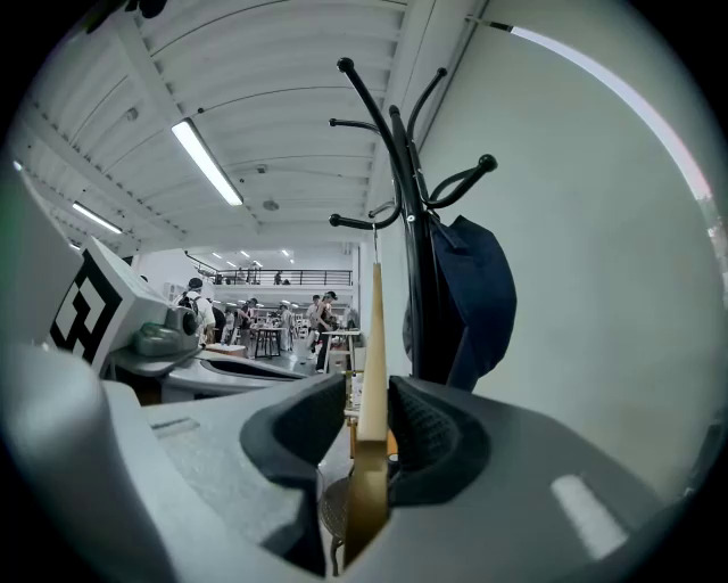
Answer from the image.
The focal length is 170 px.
### For this image, determine the depth of the point at (232, 287).
about 3.60m

### Of the coat stand located at (410, 227) and the point at (374, 181), which has the smaller depth?
the coat stand located at (410, 227)

